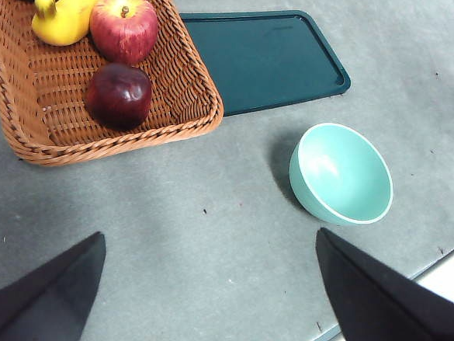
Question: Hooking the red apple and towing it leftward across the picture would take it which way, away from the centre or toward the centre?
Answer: away from the centre

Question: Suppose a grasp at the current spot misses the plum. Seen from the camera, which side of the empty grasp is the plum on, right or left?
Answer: left

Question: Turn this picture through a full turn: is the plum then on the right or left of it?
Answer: left

